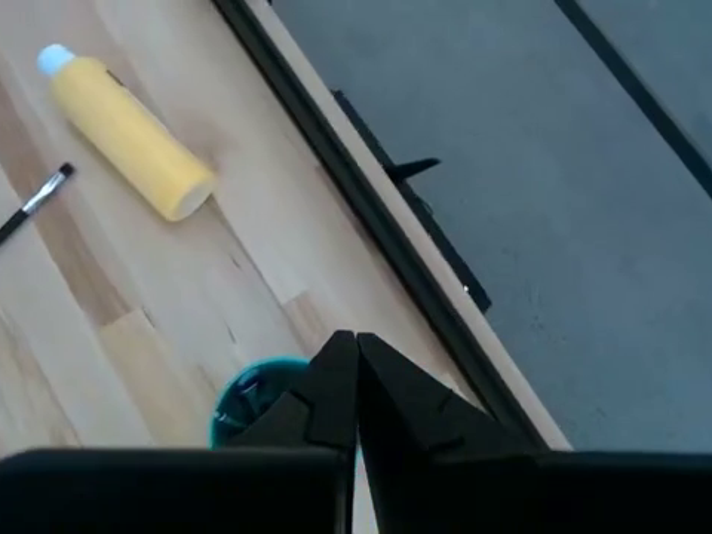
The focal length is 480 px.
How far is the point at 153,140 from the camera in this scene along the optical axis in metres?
0.344

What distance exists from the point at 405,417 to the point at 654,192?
1.804m

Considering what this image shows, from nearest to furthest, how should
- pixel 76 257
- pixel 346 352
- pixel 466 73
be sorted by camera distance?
pixel 346 352
pixel 76 257
pixel 466 73

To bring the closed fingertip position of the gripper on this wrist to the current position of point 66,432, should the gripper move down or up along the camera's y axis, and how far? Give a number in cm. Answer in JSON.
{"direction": "down", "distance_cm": 9.9}

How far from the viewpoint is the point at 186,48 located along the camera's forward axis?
0.415 m

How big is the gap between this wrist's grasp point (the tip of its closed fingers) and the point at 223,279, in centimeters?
28.7

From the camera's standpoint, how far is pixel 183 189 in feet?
1.115

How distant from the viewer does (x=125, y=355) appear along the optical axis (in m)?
0.345

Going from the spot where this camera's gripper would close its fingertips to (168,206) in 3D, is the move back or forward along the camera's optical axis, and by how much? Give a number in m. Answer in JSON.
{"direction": "forward", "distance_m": 0.235}

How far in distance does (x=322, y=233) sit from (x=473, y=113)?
1.242 metres

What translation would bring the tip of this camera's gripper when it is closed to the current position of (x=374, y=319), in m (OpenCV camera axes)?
(0.014, 0.024, 0.289)

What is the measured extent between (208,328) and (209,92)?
20.6 centimetres

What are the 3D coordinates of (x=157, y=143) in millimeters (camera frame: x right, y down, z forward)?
(-146, -92, 344)

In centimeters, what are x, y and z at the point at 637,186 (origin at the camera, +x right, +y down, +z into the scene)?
(87.1, -25.2, 158.4)

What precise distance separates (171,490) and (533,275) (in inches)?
58.43

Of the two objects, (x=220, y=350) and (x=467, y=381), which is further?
(x=467, y=381)

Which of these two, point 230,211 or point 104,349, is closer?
point 104,349

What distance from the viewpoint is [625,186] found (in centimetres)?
157.4

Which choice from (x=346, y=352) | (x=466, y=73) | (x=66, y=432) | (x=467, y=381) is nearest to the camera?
(x=346, y=352)

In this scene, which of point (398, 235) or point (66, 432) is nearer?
point (66, 432)

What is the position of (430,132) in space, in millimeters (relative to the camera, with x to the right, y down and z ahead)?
(217, -396, 1451)

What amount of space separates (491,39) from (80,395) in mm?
1623

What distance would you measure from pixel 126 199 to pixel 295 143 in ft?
0.491

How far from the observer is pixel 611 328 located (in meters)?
1.448

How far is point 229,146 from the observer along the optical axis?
40.3cm

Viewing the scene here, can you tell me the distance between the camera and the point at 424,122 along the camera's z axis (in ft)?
4.771

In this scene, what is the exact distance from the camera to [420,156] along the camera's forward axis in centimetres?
142.5
